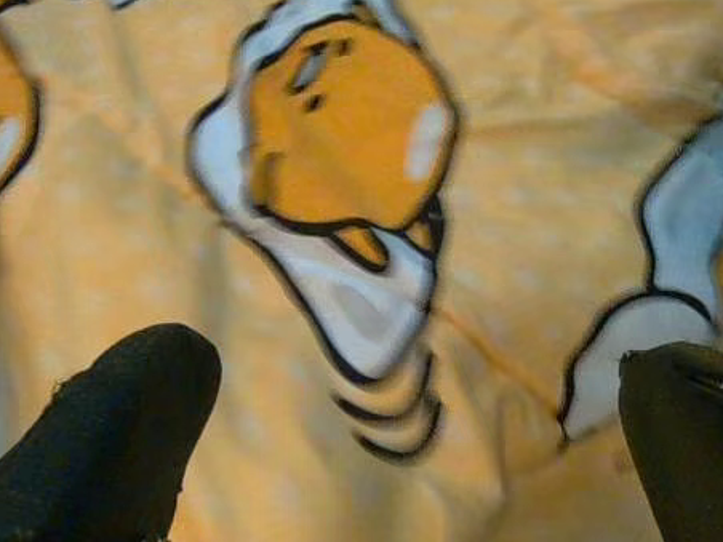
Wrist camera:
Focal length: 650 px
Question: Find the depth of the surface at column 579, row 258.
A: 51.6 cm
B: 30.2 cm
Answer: B

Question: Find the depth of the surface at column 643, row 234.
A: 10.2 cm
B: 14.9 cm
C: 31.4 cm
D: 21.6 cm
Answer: C

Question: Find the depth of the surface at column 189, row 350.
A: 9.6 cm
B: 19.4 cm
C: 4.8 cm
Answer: A

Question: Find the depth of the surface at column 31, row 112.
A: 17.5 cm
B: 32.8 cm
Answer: B

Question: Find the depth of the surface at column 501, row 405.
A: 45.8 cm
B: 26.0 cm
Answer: B

